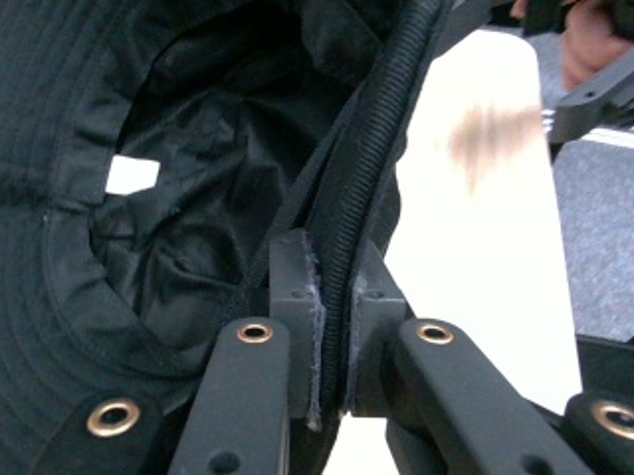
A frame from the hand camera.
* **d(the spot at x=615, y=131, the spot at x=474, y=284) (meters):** 1.490
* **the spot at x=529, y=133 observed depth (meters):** 0.308
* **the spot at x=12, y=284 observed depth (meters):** 0.209
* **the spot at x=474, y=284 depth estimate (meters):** 0.240
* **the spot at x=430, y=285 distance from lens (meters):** 0.237
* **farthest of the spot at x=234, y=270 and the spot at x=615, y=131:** spot at x=615, y=131
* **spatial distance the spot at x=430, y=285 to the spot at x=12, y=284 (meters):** 0.220
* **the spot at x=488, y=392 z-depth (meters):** 0.059
